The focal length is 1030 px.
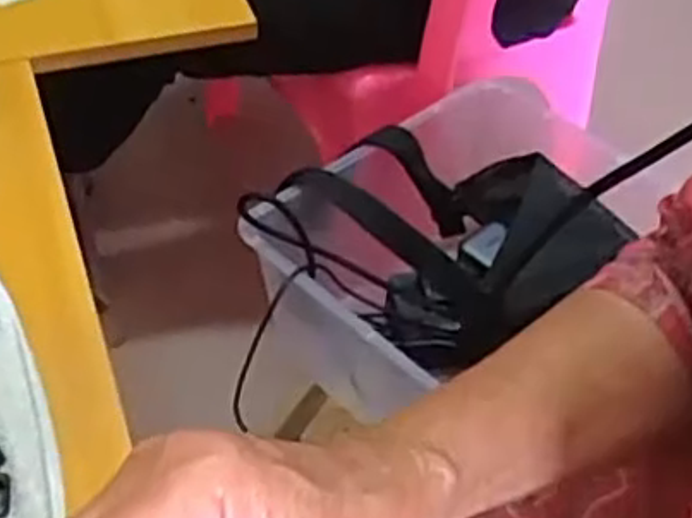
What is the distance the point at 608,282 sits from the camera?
43.3 centimetres

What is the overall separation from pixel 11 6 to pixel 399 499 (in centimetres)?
58.2

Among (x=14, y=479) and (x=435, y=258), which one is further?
(x=435, y=258)

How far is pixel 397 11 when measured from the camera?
1089 millimetres

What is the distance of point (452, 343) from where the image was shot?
834 mm

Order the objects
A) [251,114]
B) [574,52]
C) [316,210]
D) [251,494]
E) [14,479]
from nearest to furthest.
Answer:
[251,494] < [14,479] < [316,210] < [574,52] < [251,114]

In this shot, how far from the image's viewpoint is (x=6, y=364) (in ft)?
1.668

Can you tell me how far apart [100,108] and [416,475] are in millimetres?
774

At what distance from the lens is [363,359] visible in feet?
2.480

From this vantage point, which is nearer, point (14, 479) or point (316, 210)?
point (14, 479)

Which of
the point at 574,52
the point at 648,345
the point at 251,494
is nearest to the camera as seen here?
the point at 251,494

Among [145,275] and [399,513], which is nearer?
[399,513]

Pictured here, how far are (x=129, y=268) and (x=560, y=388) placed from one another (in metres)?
0.832

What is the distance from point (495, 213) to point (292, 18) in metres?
0.334

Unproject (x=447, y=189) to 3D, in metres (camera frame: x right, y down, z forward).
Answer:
(0.091, -0.063, 0.931)

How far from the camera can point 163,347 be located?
1.127 m

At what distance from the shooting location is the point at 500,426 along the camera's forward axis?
352 millimetres

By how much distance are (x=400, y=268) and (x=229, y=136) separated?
0.723m

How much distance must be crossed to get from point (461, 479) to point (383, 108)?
76.9cm

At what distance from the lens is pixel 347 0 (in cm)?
108.5

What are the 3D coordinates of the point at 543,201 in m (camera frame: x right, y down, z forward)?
(0.180, -0.053, 0.945)

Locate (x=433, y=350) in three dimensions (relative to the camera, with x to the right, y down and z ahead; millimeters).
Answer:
(70, 73, 835)

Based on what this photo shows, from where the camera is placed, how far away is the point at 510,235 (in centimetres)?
94.7
